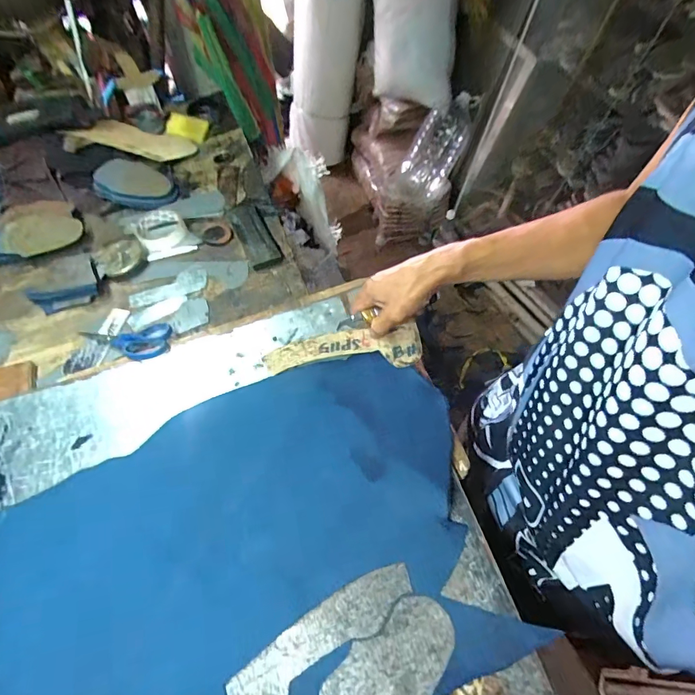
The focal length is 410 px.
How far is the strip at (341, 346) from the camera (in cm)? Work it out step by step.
Edges: (263, 361), (421, 343)
Actual size ≈ 21.1 cm
Size in pixels = √((421 - 263)² + (361 - 343)²) = 159 px
Distance = focal length × actual size / size in pixels = 410 × 21.1 / 159 = 54.4 cm
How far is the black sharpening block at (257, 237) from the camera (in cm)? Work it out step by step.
Edges: (239, 205), (270, 268)
Actual size ≈ 12.5 cm
Size in pixels = √((270 - 239)² + (268 - 205)²) = 70 px
Distance = focal length × actual size / size in pixels = 410 × 12.5 / 70 = 73.2 cm
